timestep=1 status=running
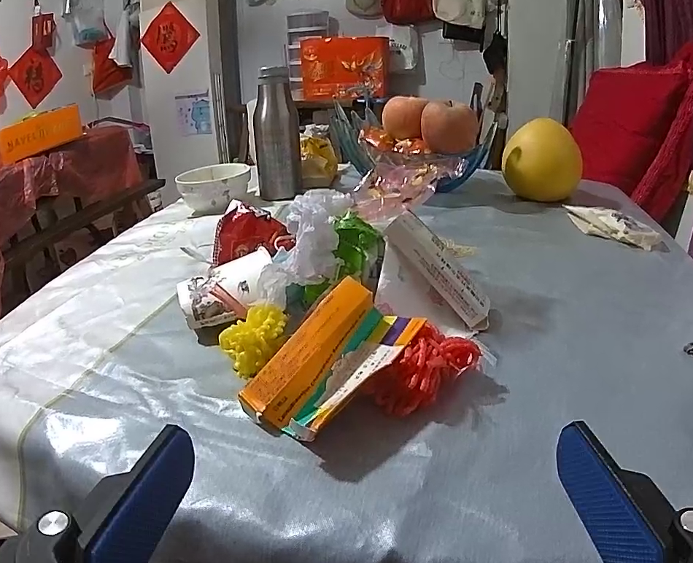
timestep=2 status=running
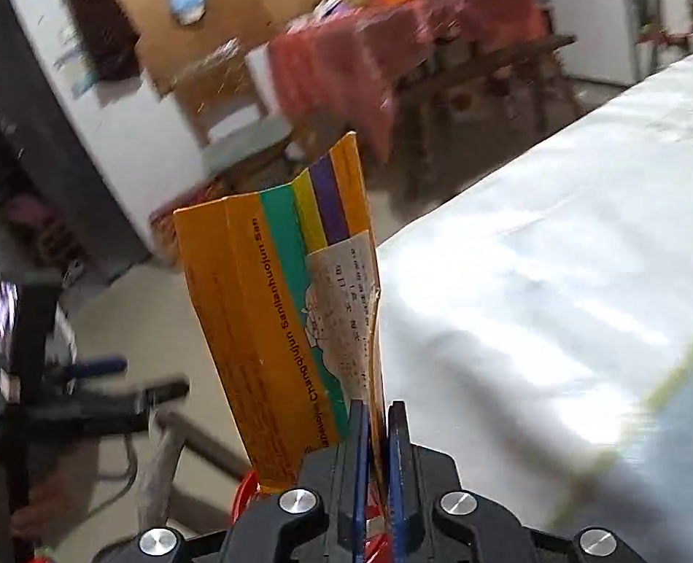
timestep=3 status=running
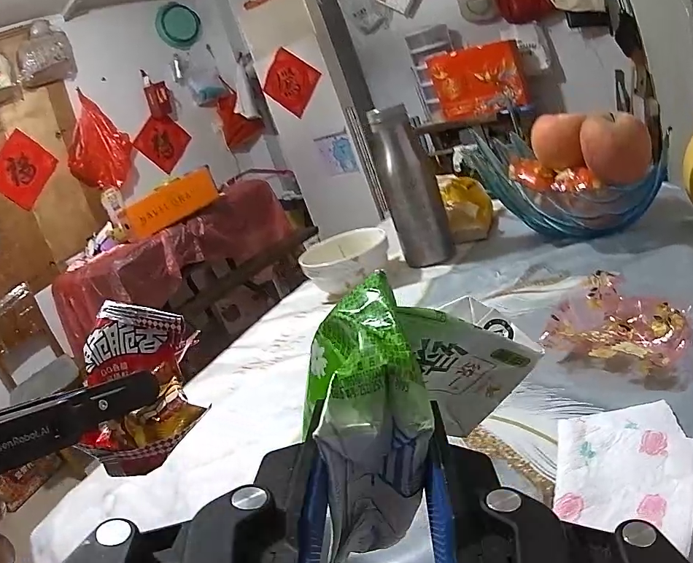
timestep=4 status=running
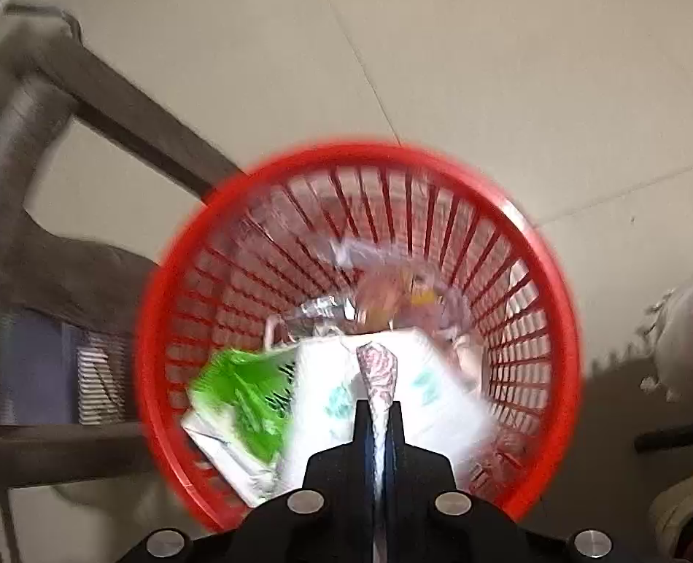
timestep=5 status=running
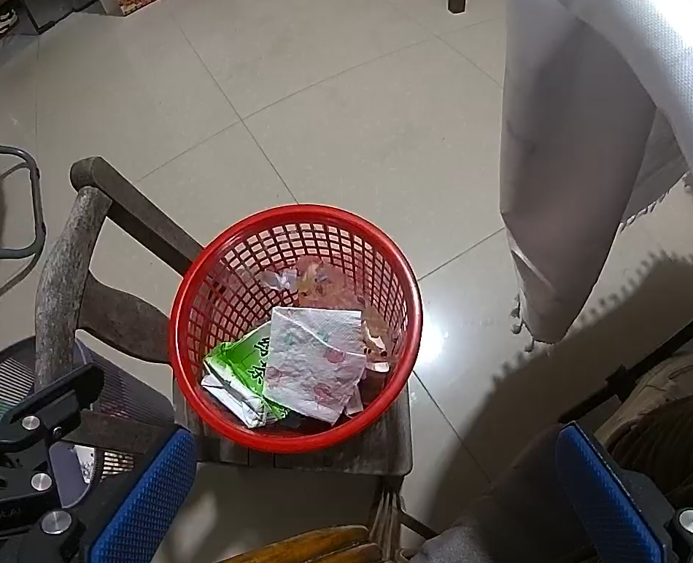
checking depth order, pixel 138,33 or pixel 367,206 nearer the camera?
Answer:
Pixel 367,206
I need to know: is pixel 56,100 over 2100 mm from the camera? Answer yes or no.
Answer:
No
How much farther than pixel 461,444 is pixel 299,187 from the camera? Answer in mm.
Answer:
~224 mm
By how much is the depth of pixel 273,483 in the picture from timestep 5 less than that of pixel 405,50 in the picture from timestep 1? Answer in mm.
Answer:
1374 mm
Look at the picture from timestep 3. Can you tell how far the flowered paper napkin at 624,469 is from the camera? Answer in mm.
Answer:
~173 mm
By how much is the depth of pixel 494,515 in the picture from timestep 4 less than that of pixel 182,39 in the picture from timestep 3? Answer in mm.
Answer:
2340 mm
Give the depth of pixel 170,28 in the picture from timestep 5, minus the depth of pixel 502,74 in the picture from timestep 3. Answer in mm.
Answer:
-453 mm
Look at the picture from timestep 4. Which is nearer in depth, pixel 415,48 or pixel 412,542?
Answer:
Pixel 412,542
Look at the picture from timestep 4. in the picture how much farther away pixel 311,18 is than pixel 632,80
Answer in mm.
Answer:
~181 mm
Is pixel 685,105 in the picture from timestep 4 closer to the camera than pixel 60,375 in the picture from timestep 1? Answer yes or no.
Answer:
No
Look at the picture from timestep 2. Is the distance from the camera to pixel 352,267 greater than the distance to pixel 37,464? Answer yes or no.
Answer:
No
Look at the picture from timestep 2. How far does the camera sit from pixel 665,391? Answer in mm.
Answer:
~124 mm
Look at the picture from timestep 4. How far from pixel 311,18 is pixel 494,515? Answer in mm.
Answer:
~822 mm
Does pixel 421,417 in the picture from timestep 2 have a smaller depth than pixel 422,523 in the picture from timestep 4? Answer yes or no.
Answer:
No
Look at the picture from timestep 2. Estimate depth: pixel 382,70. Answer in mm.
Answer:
~1228 mm
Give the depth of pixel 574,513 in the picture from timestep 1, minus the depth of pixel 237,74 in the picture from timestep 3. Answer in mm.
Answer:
-2387 mm
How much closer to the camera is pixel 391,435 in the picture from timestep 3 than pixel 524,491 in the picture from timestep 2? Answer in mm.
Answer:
35 mm
